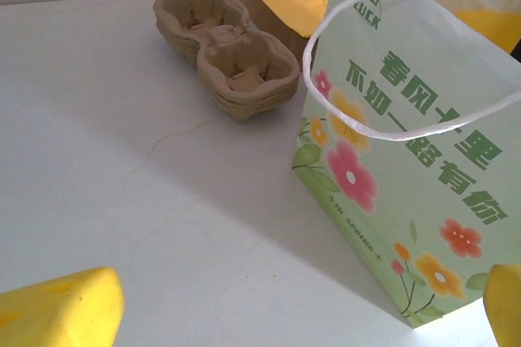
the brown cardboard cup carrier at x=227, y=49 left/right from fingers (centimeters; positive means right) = -8.6
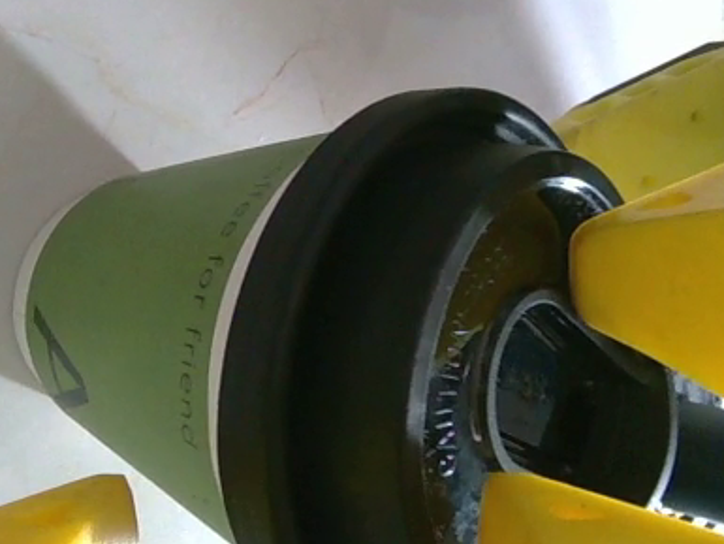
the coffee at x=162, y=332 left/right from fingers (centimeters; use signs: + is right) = -2.2
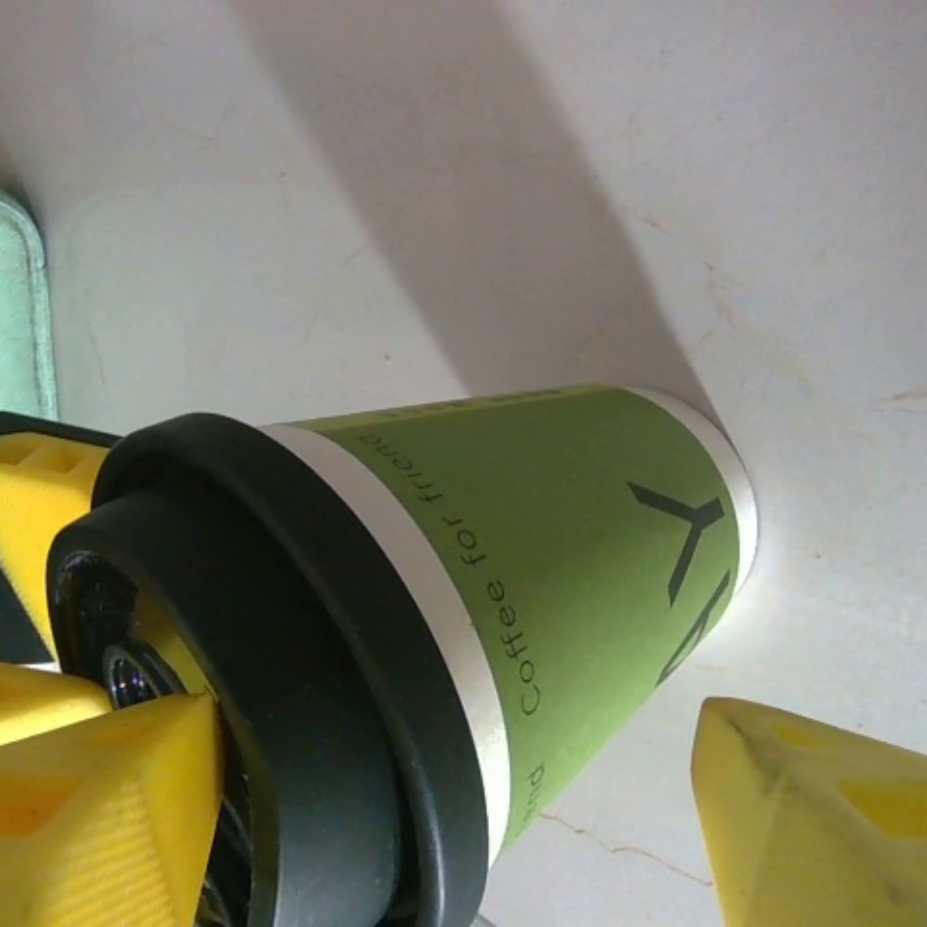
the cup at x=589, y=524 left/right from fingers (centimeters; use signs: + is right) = 2.0
